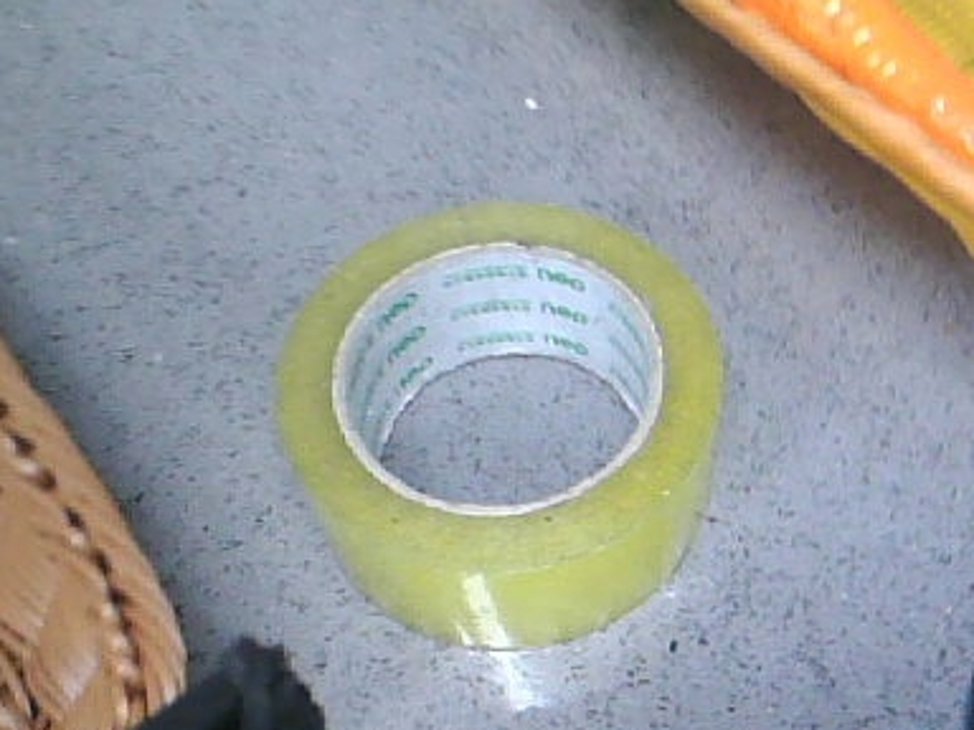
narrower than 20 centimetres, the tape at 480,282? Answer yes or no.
Yes.
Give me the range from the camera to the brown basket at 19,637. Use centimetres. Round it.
About 30 centimetres.
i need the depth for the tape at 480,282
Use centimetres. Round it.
About 34 centimetres.
